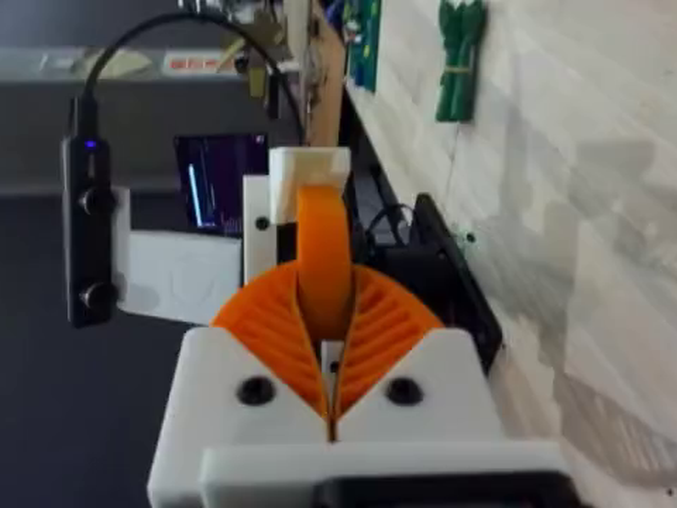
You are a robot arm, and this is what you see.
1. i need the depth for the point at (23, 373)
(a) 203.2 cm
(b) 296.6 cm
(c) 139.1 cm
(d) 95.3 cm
(b)
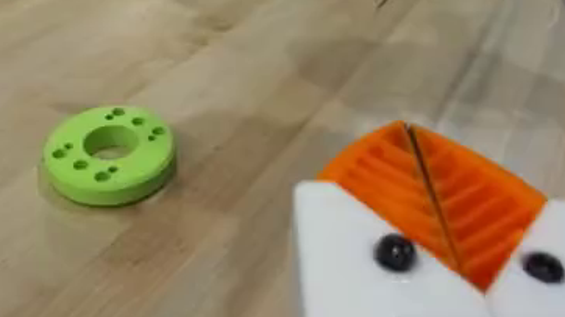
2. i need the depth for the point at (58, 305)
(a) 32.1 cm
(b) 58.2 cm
(a)
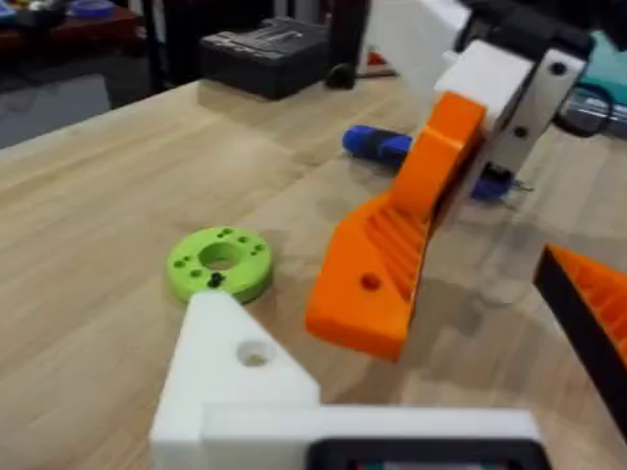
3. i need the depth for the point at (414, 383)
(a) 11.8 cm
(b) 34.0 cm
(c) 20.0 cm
(b)
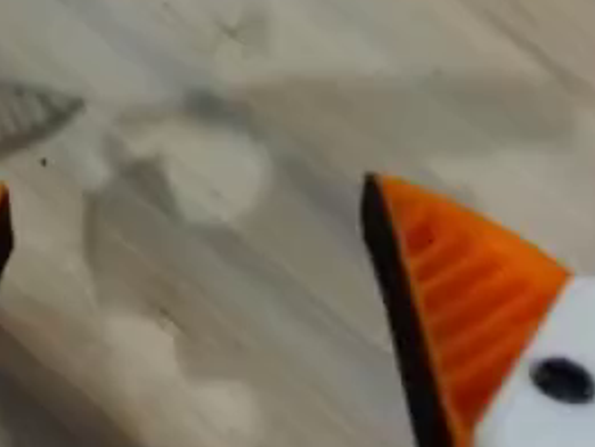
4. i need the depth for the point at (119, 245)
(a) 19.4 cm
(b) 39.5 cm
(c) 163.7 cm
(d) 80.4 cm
(b)
